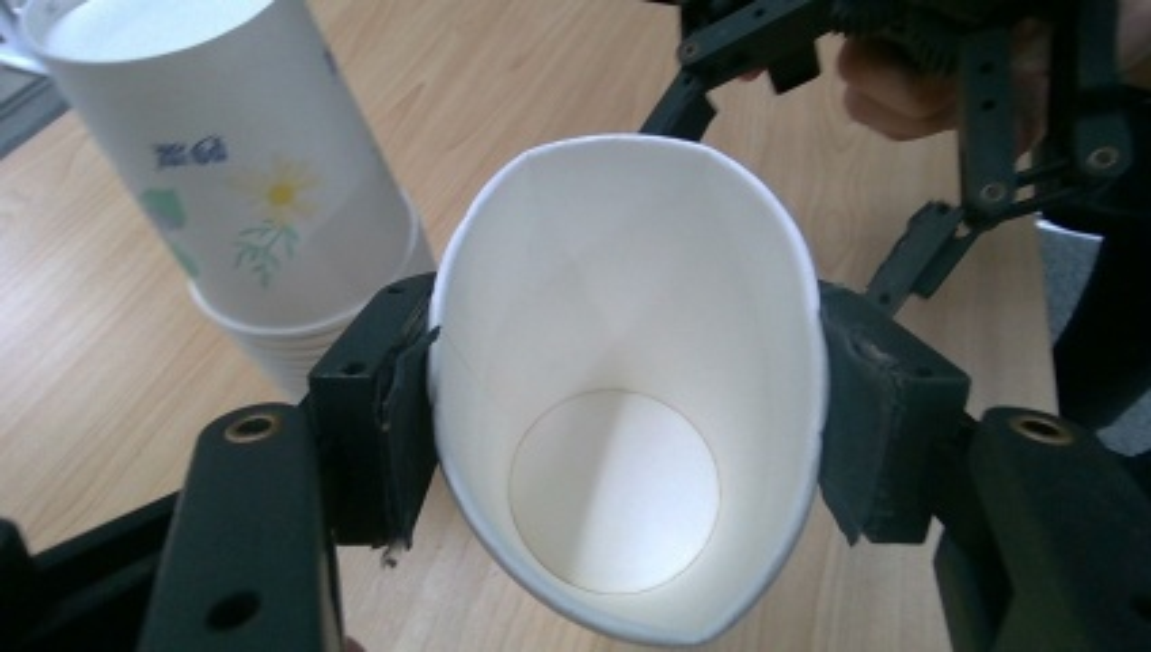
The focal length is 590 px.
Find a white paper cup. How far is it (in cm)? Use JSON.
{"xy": [628, 359], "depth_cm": 14.0}
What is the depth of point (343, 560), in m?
0.23
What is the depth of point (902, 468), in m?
0.07
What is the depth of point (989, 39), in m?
0.15
